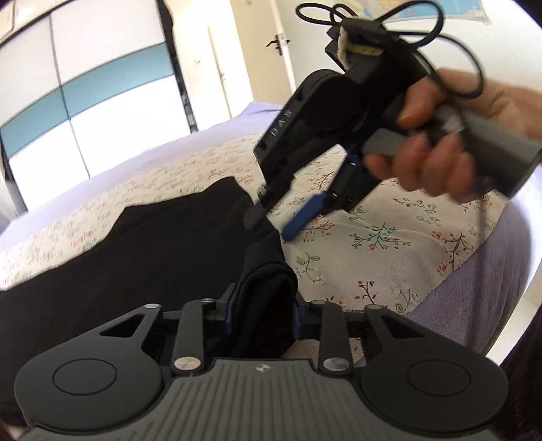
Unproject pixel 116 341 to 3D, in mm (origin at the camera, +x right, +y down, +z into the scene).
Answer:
(-46, 34, 63)

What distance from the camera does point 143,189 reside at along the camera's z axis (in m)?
0.522

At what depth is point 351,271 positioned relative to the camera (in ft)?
0.591

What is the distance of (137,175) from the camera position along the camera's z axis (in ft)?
2.173

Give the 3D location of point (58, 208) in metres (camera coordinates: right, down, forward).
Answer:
(-0.743, -0.089, 0.685)

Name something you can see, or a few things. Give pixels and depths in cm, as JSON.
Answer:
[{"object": "door", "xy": [261, 51], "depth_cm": 174.9}, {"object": "wardrobe", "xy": [85, 102], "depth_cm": 130.0}, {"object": "floral bedspread", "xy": [373, 237], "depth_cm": 20.6}, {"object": "lilac sheet", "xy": [474, 288], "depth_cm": 12.7}]

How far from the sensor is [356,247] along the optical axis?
0.202 meters

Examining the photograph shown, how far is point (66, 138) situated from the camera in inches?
54.22

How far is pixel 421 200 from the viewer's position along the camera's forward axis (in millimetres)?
236

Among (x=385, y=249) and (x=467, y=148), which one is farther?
(x=385, y=249)

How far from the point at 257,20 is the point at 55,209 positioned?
2.029 meters

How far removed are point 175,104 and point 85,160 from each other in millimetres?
817

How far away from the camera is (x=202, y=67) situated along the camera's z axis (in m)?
2.652

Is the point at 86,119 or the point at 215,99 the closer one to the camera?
the point at 86,119

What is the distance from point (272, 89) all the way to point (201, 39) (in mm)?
1586

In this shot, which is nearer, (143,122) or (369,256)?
(369,256)

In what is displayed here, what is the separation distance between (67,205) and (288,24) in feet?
6.196

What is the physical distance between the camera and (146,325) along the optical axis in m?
0.076
